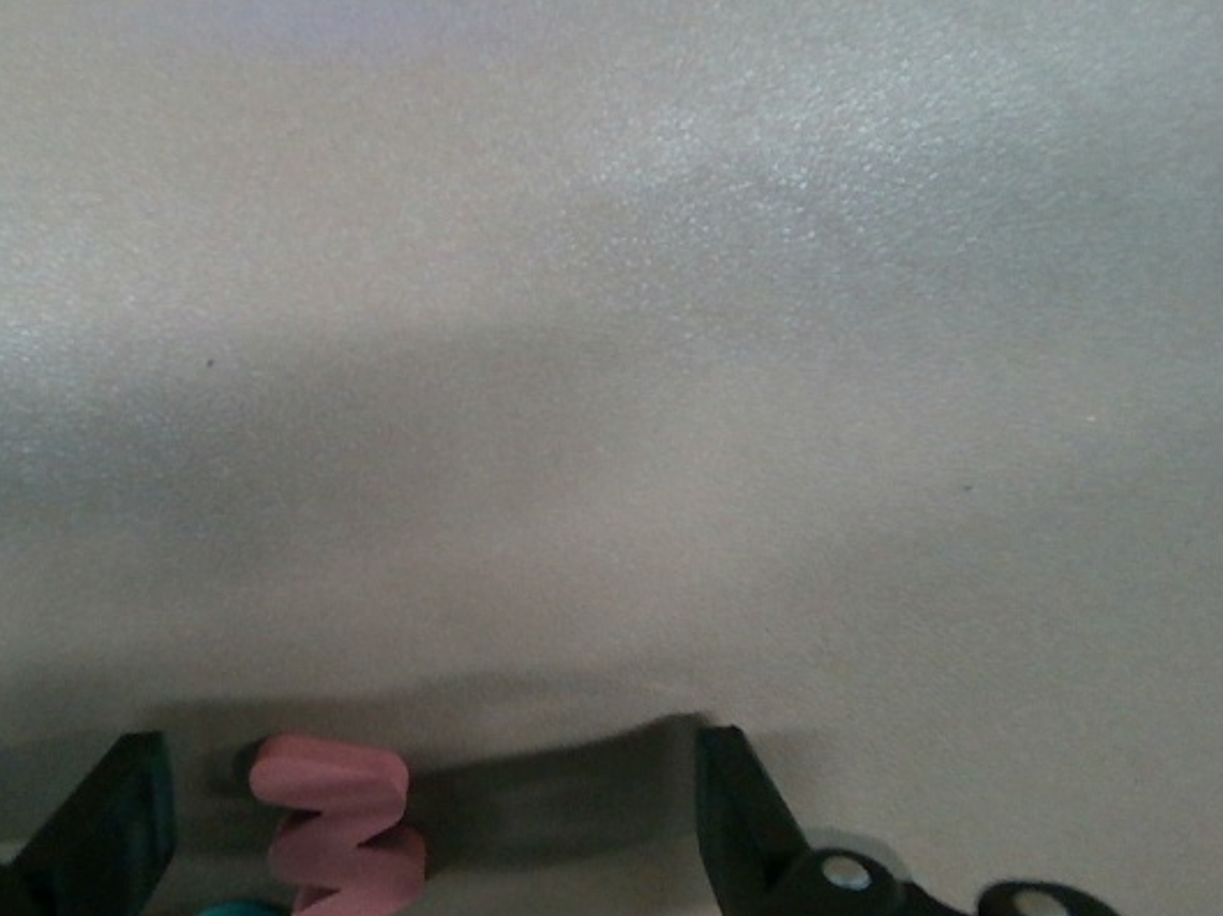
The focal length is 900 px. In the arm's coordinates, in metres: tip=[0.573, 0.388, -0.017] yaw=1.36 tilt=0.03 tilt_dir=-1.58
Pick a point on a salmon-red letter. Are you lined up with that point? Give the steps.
Salmon-red letter: at (340, 841)
Going straight down, the gripper lands at: (435, 741)
Offset right in the image ≈ -0.014 m
Offset up in the image ≈ -0.006 m
Image right, in the arm's axes = (cos(yaw), sin(yaw)) = (cos(1.36), sin(1.36)) = (0.209, 0.978)
Image up, in the arm's axes = (-sin(yaw), cos(yaw)) = (-0.978, 0.209)
Move = offset right · image right + offset up · image up = -0.014 · (0.209, 0.978) + (-0.006) · (-0.978, 0.209) = (0.003, -0.015) m
Target = tip + move = (0.573, 0.388) + (0.003, -0.015) = (0.576, 0.373) m
Length of the move = √(0.003² + (-0.015)²) = 0.015 m
Lined up (within 0.02 m)? 0.015 < 0.02, so yes
